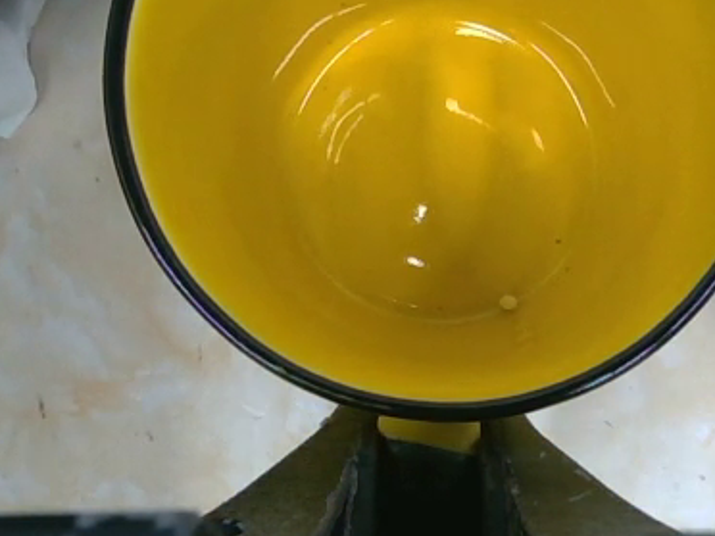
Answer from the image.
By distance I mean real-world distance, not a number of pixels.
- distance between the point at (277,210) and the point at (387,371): 4.8 cm
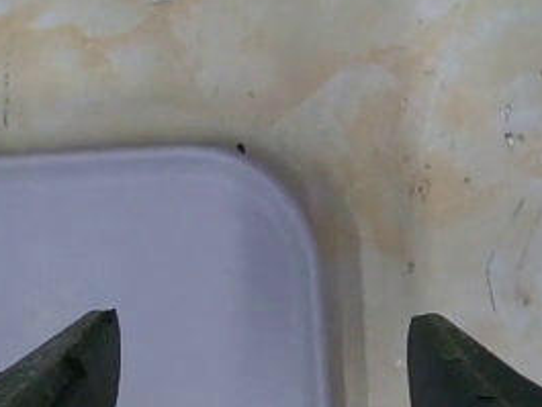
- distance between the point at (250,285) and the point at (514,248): 7.1 cm
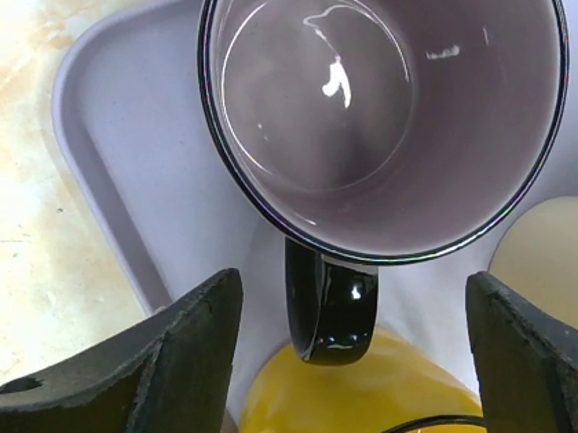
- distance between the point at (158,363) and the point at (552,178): 19.6 cm
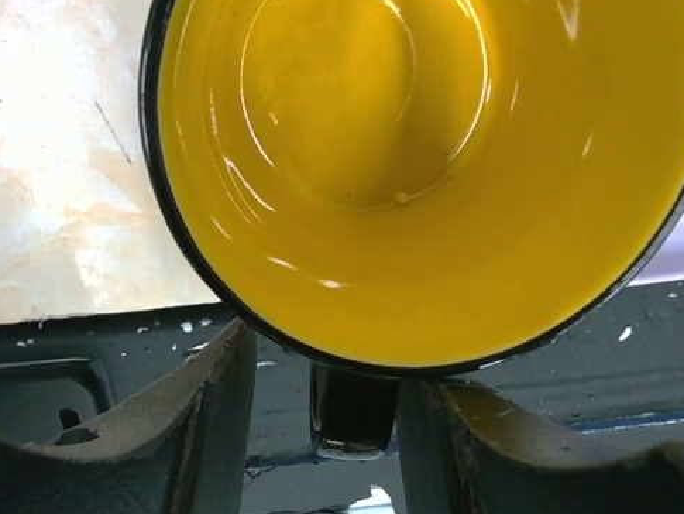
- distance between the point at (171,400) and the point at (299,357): 10.6 cm
